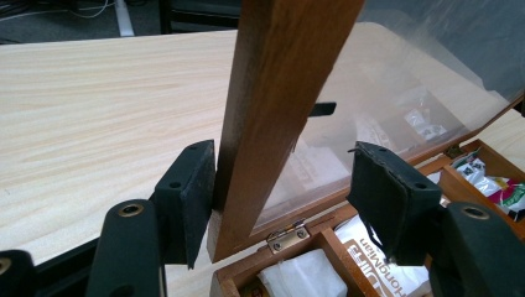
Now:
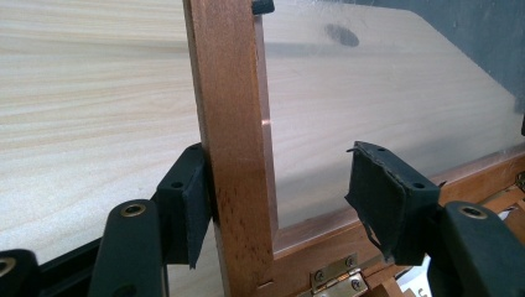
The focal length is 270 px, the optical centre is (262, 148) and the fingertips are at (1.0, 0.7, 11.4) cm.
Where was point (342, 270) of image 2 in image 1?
[290, 225]
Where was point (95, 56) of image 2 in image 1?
[103, 100]
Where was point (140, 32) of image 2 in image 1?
[137, 77]
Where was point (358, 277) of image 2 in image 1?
[302, 229]
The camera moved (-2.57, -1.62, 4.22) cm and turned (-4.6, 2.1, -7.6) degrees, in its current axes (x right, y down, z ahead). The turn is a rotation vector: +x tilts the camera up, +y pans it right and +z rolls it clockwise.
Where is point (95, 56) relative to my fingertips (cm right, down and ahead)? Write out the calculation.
In image 1: (103, 100)
Lens distortion: small
Without the rotation = (103, 100) rotated by (4.6, -2.1, 7.6) degrees = (95, 54)
Shift in y = 54 - 56 = -2 px, too small to triangulate
Depth by eye ≈ 20.4 cm
Right of the camera ≈ -12.7 cm
Down from the camera ≈ -7.1 cm
From the fingertips = (right, down, depth) - fingertips = (-12.7, -7.1, 20.4) - (1.0, 0.7, 11.4) = (-13.7, -7.8, 9.0) cm
Would the fingertips close on that exact spot? no
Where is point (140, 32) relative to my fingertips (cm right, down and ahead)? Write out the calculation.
In image 1: (137, 77)
Lens distortion: small
Without the rotation = (137, 77) rotated by (4.6, -2.1, 7.6) degrees = (134, 34)
Shift in x = 134 - 140 = -6 px, too small to triangulate
Depth by eye ≈ 23.5 cm
Right of the camera = (x - centre x) · depth / focal length = (140 - 262) · 23.5 / 270 = -10.6 cm
Down from the camera = (y - centre y) · depth / focal length = (32 - 148) · 23.5 / 270 = -10.1 cm
From the fingertips = (right, down, depth) - fingertips = (-10.6, -10.1, 23.5) - (1.0, 0.7, 11.4) = (-11.6, -10.8, 12.1) cm
Would the fingertips close on that exact spot? no
